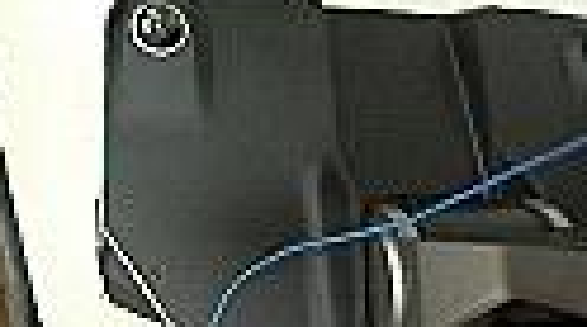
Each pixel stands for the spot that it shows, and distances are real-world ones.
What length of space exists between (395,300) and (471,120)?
27.4cm

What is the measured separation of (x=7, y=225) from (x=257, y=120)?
0.444 metres

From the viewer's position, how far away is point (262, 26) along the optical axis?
44.6 cm

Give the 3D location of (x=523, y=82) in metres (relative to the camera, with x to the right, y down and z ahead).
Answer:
(0.278, -0.097, 0.516)

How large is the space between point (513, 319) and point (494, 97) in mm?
297

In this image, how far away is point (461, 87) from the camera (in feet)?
1.737

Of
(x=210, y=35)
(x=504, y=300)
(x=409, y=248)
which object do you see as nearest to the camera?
(x=504, y=300)

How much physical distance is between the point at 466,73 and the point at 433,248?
0.293 meters

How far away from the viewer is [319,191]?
410 mm

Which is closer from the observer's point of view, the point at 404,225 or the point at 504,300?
the point at 504,300

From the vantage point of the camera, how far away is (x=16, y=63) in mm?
641

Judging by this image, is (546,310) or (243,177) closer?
(546,310)

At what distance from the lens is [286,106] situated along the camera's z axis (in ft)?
1.413

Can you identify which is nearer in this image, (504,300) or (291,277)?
(504,300)

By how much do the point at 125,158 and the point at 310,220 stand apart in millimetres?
181

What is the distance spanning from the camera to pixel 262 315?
37.1cm

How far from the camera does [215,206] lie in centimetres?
40.0

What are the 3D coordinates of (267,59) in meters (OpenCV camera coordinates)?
(-0.026, -0.106, 0.440)

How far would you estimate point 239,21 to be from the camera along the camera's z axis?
17.44 inches

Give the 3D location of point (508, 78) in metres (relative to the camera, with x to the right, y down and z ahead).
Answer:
(0.259, -0.103, 0.514)

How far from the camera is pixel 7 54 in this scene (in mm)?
639

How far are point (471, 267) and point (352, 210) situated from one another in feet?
0.427

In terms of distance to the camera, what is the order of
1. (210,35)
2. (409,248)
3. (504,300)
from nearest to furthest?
(504,300) → (409,248) → (210,35)
